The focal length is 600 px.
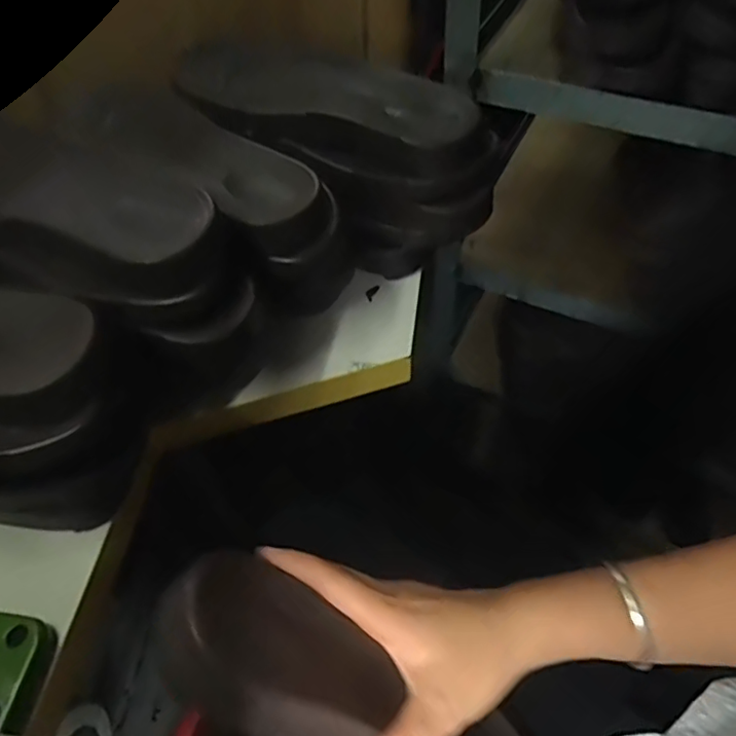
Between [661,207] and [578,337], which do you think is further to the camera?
[578,337]

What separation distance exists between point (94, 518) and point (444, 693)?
0.283m

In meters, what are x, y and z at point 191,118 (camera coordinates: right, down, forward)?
(-0.150, -0.212, 0.512)

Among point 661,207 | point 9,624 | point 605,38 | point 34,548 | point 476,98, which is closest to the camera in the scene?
point 9,624

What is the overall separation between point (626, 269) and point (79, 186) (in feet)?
1.807

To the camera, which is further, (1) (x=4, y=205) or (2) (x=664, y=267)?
(2) (x=664, y=267)

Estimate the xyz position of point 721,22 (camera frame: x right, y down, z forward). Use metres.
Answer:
(0.268, -0.262, 0.457)

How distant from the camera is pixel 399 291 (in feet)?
1.874

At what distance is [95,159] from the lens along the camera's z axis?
46.1 cm

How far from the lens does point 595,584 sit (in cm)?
34.7

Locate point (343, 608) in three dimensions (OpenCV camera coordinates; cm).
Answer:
(-1.3, 13.1, 33.1)

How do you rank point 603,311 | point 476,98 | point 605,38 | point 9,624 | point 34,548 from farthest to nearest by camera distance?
point 603,311, point 476,98, point 605,38, point 34,548, point 9,624

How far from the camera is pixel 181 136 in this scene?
1.621 ft

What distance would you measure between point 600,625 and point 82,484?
34.2cm

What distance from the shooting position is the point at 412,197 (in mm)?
514

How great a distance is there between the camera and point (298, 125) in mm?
518

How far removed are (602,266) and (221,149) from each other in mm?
440

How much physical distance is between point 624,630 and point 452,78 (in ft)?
1.497

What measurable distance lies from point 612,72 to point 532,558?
0.930 metres

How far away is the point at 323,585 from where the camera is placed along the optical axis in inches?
13.22

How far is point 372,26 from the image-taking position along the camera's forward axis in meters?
0.572

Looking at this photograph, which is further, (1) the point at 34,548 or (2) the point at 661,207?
(2) the point at 661,207

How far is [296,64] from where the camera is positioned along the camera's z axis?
1.826 ft
